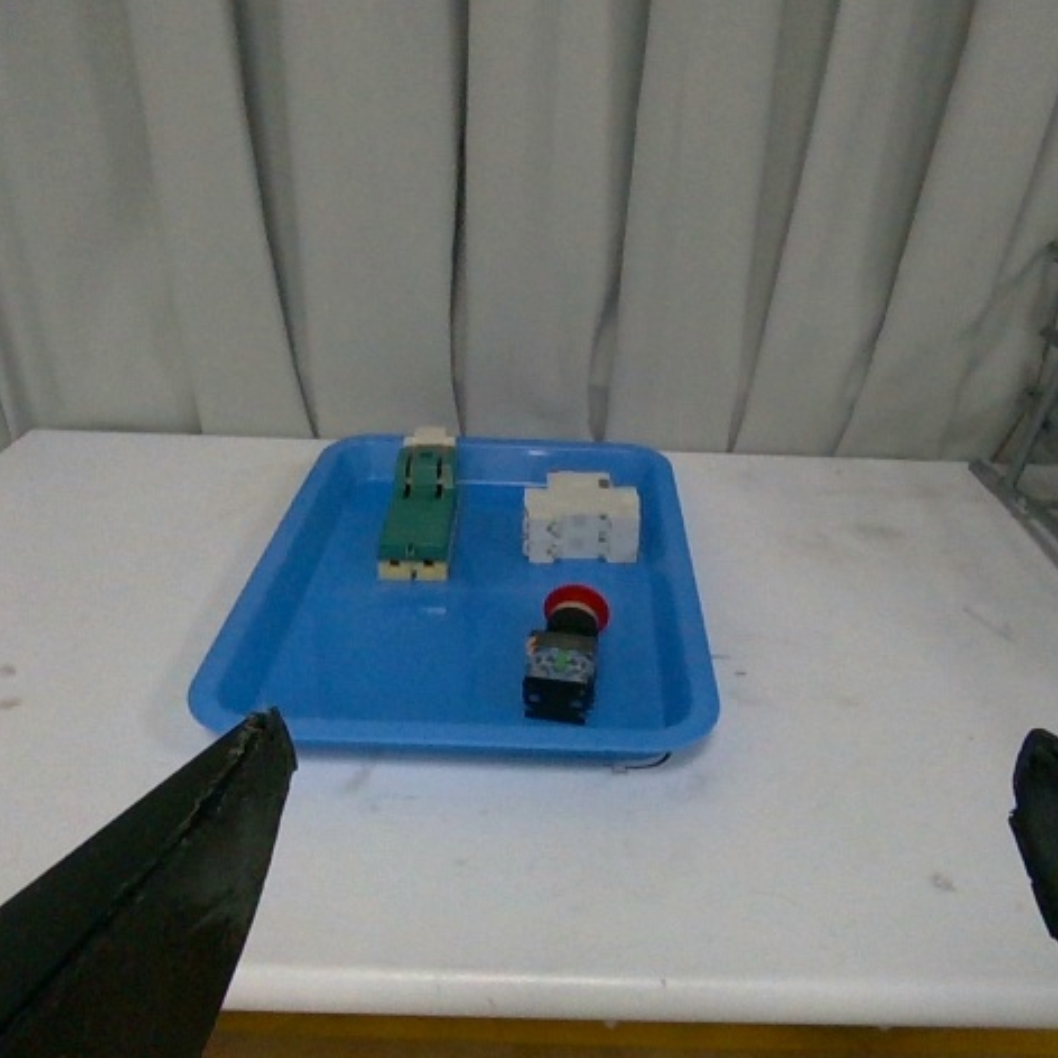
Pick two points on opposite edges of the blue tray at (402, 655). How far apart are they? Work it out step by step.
Physical size ≈ 26.3 cm
Edges: (246, 584), (701, 609)
Apparent size = √((701 - 246)² + (609 - 584)²) = 456 px
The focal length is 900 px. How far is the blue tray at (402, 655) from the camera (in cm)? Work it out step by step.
Depth = focal length · physical size / apparent size = 900 · 26.3 / 456 = 51.9 cm
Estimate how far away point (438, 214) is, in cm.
63.4
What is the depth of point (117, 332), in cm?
69.7
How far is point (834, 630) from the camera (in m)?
0.554
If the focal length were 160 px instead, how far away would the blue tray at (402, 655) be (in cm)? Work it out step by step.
Depth = focal length · physical size / apparent size = 160 · 26.3 / 456 = 9.2 cm
